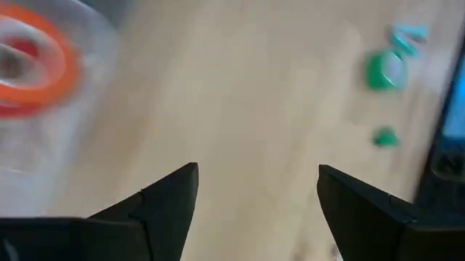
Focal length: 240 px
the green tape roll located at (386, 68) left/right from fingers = 21.3 centimeters to the right.
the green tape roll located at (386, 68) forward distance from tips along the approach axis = 26.0 centimeters.
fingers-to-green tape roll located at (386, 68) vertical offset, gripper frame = 2.7 centimeters up.
